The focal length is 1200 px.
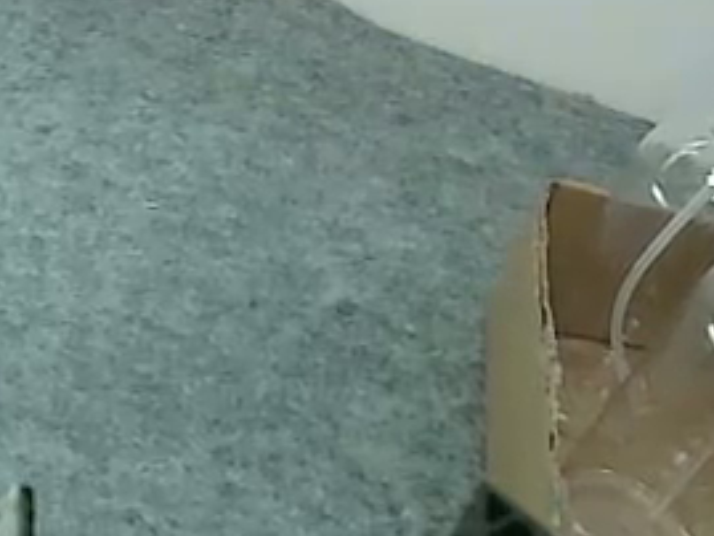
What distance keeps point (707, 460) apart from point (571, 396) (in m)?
0.05

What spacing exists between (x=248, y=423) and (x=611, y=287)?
11.1 cm

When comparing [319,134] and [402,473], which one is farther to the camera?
[319,134]

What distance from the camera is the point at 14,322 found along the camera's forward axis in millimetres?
334

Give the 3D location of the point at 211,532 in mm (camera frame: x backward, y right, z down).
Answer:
(-301, -37, 67)

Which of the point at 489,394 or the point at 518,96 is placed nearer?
the point at 489,394

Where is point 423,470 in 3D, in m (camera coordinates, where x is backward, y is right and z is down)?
(-0.335, 0.018, 0.056)

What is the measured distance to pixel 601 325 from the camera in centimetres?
37.5

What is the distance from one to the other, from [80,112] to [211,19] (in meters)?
0.08

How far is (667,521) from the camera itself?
342 millimetres

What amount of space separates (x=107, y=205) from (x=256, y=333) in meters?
0.07

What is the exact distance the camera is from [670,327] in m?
0.29

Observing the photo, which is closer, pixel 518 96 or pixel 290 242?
pixel 290 242

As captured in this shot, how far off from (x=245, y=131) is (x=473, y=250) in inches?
3.54

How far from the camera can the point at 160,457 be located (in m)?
0.31

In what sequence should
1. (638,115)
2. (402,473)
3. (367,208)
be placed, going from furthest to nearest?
(638,115)
(367,208)
(402,473)

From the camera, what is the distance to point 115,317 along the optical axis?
1.133 feet

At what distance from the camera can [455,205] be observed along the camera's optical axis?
1.397 feet

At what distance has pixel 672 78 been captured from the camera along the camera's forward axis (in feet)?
1.62

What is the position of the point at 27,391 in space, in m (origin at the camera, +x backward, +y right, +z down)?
(-0.317, -0.089, 0.034)

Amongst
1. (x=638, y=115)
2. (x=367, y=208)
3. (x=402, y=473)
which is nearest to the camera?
(x=402, y=473)

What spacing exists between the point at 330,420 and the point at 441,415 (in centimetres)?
3.4

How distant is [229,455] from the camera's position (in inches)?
12.62
